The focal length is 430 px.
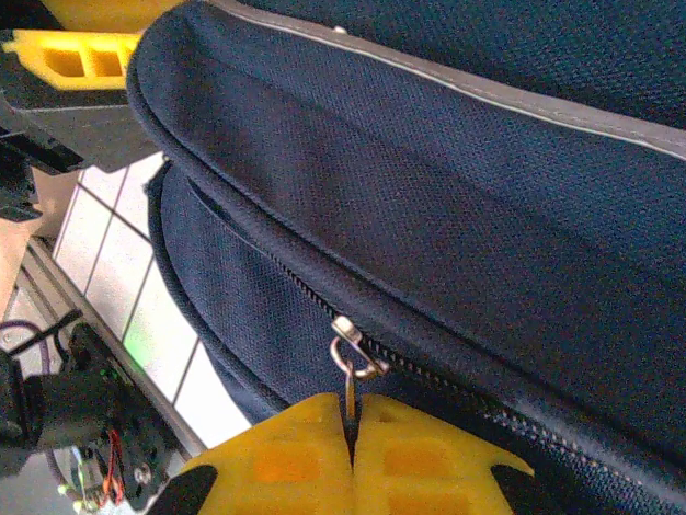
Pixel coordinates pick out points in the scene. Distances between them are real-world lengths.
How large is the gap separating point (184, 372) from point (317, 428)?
0.297 m

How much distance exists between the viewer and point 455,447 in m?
0.068

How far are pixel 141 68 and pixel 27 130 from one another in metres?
0.049

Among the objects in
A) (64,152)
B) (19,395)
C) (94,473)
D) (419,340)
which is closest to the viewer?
(419,340)

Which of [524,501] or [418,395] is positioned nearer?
[524,501]

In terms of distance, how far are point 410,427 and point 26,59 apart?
0.143 metres

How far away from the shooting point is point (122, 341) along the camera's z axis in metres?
0.401

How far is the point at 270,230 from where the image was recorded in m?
0.098

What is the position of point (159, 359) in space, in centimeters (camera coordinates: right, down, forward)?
(-15.5, 8.6, 36.1)

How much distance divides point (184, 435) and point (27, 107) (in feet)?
0.901

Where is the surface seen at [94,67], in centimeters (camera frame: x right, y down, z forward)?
(-7.7, -5.9, 13.3)

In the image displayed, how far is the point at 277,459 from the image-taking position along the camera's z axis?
6.9 cm

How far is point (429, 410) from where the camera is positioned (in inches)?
3.29

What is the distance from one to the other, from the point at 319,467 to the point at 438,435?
2.1 cm

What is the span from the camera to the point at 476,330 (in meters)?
0.077

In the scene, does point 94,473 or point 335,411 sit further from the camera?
point 94,473

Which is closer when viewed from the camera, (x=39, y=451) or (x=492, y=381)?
(x=492, y=381)

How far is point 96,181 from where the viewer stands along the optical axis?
47.9 cm

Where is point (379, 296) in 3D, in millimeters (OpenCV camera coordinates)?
(7, 8, 85)

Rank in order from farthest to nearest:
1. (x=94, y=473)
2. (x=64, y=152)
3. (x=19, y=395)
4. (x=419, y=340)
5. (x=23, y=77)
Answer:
(x=94, y=473)
(x=19, y=395)
(x=64, y=152)
(x=23, y=77)
(x=419, y=340)

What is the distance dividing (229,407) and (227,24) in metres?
0.251

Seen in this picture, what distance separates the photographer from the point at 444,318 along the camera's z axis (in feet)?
0.259

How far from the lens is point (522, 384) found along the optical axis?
7.0 centimetres
